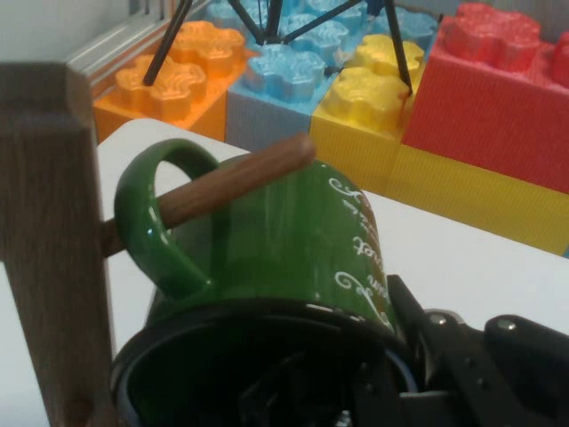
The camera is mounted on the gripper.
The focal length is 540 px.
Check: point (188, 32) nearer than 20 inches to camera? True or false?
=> false
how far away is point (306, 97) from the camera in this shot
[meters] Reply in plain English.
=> The depth of point (306, 97) is 0.903 meters.
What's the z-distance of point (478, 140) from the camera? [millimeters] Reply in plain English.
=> The depth of point (478, 140) is 810 millimeters.
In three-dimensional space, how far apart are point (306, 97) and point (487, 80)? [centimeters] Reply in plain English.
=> Measured in 3D, the distance from point (306, 97) to point (487, 80) is 28.8 centimeters.
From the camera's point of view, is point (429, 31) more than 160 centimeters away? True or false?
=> false
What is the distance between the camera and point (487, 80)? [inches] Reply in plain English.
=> Point (487, 80) appears at a camera distance of 29.6 inches.
